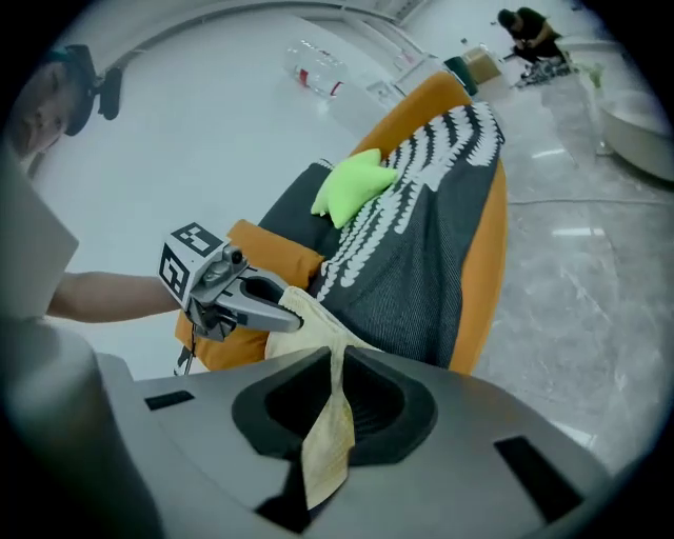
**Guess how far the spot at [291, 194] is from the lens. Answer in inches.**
26.0

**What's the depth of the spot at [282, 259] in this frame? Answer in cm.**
45.8

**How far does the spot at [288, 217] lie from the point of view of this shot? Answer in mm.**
634

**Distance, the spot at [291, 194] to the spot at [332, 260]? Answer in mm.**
435

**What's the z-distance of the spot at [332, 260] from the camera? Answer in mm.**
430

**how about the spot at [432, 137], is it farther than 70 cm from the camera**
no

